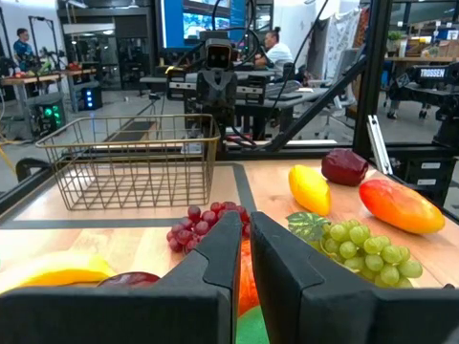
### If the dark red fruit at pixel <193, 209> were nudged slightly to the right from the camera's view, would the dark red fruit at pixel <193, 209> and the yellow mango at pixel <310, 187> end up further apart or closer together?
Closer together.

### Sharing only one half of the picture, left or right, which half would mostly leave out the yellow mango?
Left.

